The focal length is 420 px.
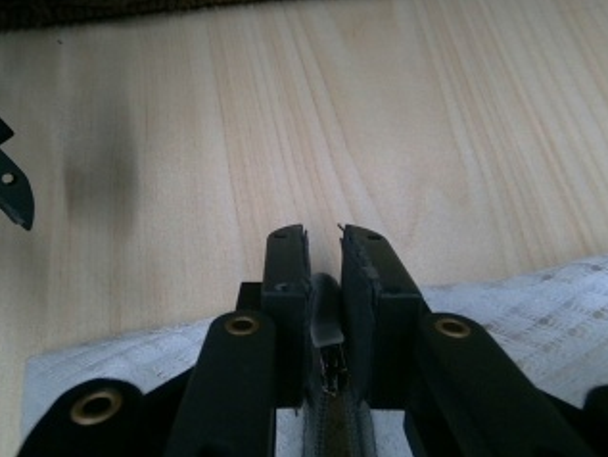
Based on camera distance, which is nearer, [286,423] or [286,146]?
[286,423]

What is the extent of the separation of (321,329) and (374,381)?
1.9cm

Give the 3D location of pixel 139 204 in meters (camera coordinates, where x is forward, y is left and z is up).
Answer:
(0.126, 0.051, 0.007)

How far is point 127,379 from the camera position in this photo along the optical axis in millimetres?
106

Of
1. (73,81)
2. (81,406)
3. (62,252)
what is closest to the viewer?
(81,406)

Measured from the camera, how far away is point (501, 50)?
154 mm

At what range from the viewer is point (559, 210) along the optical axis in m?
0.132

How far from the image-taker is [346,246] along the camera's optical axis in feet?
0.295

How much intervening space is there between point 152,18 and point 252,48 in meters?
0.041

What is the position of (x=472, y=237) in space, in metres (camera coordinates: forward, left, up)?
(0.127, -0.050, -0.003)

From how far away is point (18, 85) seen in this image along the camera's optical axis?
0.139 metres

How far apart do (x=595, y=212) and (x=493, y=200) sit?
31 millimetres

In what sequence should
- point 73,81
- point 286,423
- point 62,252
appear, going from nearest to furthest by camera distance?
point 286,423
point 62,252
point 73,81

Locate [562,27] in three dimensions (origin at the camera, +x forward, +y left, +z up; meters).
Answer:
(0.159, -0.096, 0.074)

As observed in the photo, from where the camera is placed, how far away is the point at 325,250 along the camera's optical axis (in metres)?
0.124

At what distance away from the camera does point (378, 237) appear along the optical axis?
89 millimetres

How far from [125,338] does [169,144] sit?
6.2 centimetres

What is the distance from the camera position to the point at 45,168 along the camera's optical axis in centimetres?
12.8

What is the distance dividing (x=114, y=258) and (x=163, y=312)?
0.023m

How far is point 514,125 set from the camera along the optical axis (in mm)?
142

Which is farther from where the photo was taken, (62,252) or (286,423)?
(62,252)

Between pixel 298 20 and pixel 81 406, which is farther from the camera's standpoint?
pixel 298 20

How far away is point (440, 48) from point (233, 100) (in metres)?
0.077
